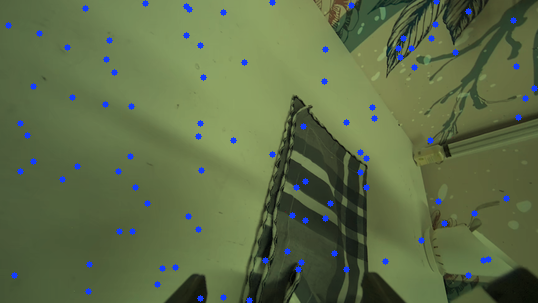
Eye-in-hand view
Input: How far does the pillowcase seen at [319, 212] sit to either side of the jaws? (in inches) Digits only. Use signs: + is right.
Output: +1.7
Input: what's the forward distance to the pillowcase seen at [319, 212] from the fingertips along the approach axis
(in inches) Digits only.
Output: 5.8
